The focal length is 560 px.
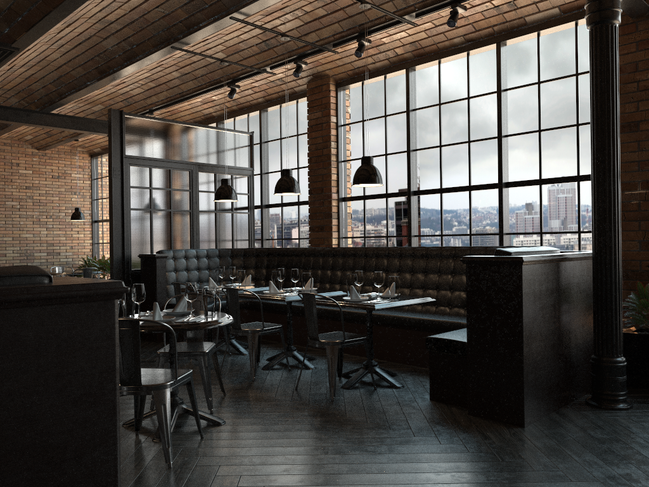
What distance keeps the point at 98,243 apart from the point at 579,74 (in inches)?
454

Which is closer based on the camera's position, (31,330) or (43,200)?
(31,330)

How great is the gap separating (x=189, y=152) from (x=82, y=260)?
6.79 m

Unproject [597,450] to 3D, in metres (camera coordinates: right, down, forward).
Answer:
(1.63, 1.24, 3.36)

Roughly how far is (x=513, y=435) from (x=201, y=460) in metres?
1.98

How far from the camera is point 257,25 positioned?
5601 millimetres

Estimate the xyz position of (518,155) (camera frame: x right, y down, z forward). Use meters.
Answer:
(2.10, -0.96, 6.08)

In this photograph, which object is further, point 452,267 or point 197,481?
point 452,267

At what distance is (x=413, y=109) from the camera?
277 inches

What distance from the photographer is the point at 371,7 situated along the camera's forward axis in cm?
519

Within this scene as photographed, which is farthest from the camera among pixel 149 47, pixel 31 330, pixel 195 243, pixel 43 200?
pixel 43 200

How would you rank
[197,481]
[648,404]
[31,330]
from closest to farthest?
1. [31,330]
2. [197,481]
3. [648,404]

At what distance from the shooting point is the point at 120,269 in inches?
296

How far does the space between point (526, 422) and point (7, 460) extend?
10.6ft

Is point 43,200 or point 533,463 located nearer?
point 533,463

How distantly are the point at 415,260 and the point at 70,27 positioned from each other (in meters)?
4.55

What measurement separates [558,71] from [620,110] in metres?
0.87

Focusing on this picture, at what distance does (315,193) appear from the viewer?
8.01 metres

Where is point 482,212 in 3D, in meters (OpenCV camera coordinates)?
(1.80, -0.35, 6.39)

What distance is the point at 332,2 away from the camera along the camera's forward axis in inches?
223

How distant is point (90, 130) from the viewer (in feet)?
32.2

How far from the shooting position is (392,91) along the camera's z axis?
729 cm

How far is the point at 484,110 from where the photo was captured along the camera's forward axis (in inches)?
250
